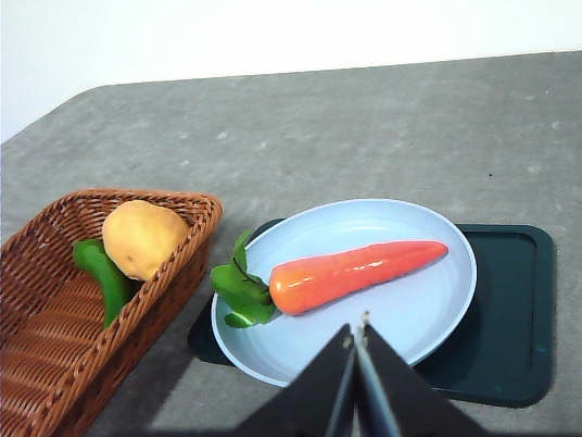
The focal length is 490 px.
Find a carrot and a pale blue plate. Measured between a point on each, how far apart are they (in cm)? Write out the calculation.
Carrot: at (305, 284), depth: about 35.6 cm
Pale blue plate: at (416, 309), depth: about 35.9 cm
Gap across the image: about 8.3 cm
Depth gap = 35.9 - 35.6 = 0.3 cm
Distance = sqrt(gap across the image^2 + depth gap^2) = sqrt(8.3^2 + 0.3^2) = 8.3 cm
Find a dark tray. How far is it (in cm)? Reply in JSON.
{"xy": [495, 358], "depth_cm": 32.2}
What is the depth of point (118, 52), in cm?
88.6
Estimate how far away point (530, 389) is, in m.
0.298
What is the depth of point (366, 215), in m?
0.433
